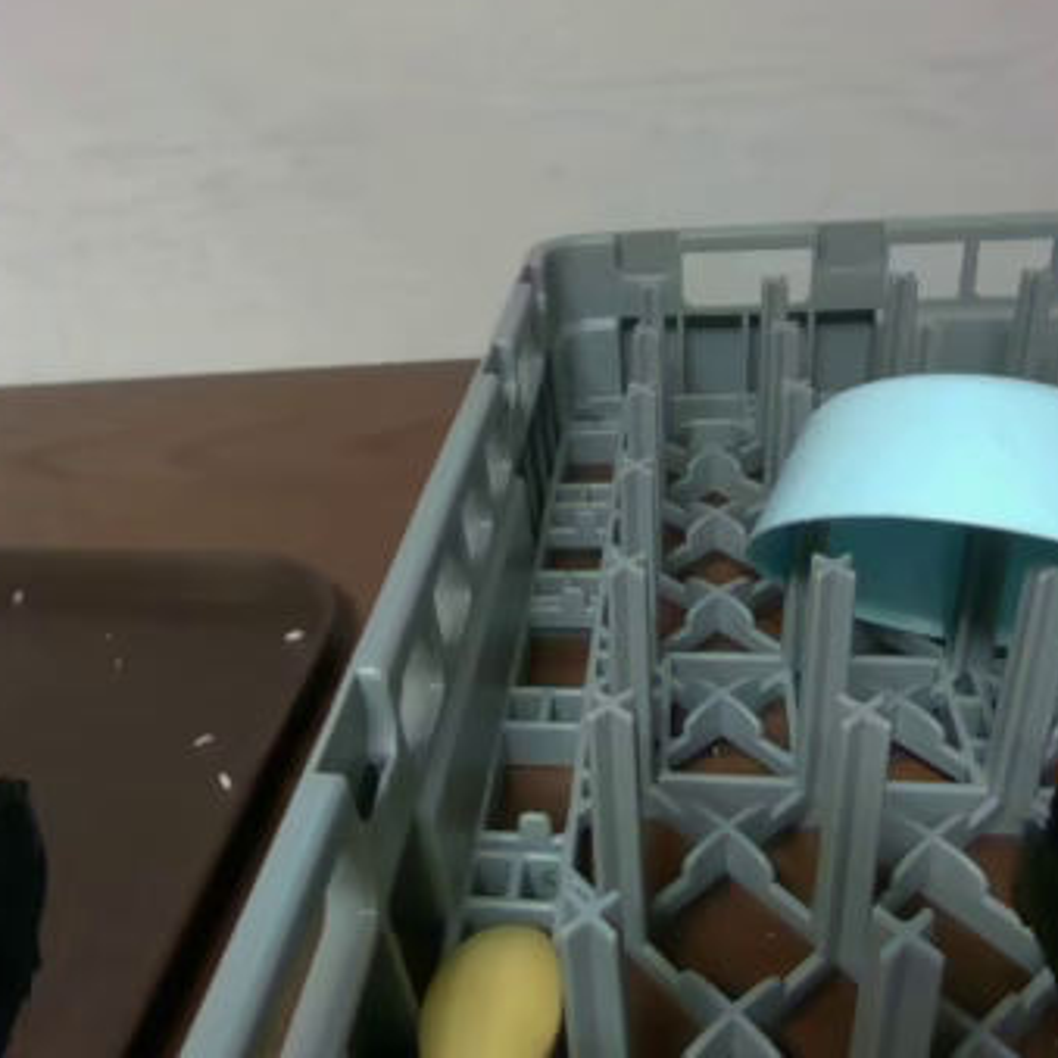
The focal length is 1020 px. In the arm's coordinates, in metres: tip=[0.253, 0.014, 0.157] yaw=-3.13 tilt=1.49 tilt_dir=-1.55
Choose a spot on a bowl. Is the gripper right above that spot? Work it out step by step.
Bowl: at (975, 510)
Spot straight below the gripper: below the image
Error right in the image ≈ 0.099 m
Error up in the image ≈ 0.138 m
Image right, in the arm's axes = (cos(yaw), sin(yaw)) = (cos(-3.13), sin(-3.13)) = (-1.000, -0.012)
Image up, in the arm's axes = (-sin(yaw), cos(yaw)) = (0.012, -1.000)
Move = error right × image right + error up × image up = 0.099 × (-1.000, -0.012) + 0.138 × (0.012, -1.000) = (-0.097, -0.139) m
New position = tip + move = (0.253, 0.014) + (-0.097, -0.139) = (0.156, -0.125) m
Length of the move = √((-0.097)² + (-0.139)²) = 0.169 m
Lined up (within 0.02 m)? 0.169 ≥ 0.02, so no
